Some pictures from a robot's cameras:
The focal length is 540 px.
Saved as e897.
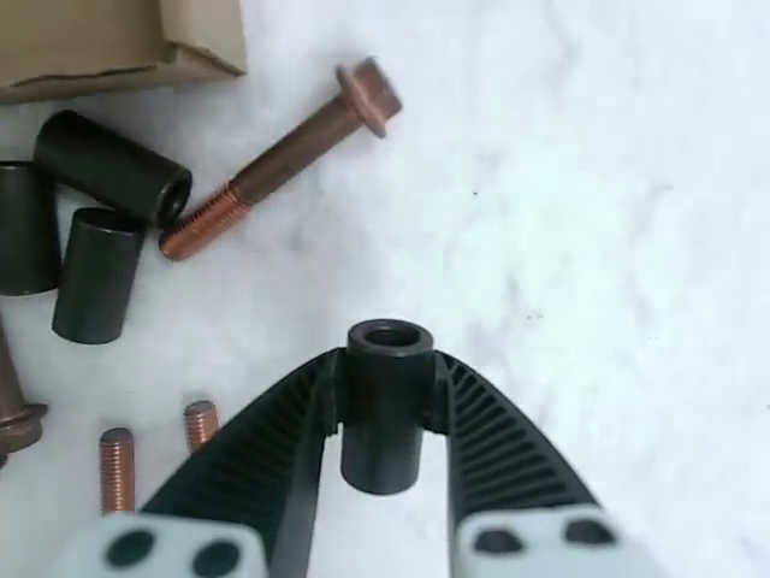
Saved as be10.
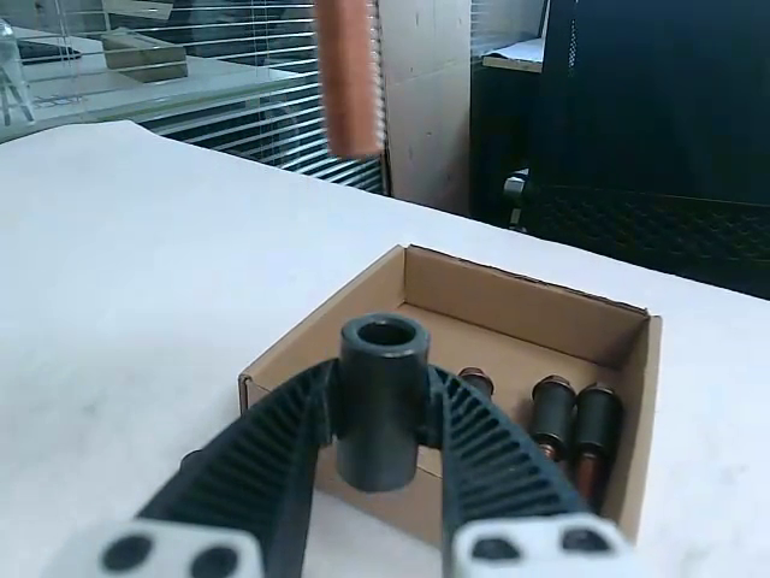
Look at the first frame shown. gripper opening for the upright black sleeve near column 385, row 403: 0.7 inches
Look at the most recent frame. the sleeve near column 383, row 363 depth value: 4.4 inches
